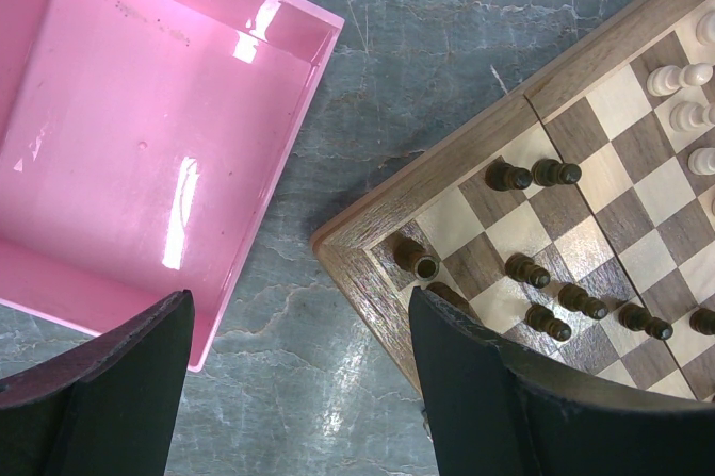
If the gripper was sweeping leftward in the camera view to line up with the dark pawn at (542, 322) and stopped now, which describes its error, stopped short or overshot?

overshot

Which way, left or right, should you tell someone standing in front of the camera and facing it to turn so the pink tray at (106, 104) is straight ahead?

right

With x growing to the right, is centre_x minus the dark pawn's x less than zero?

yes

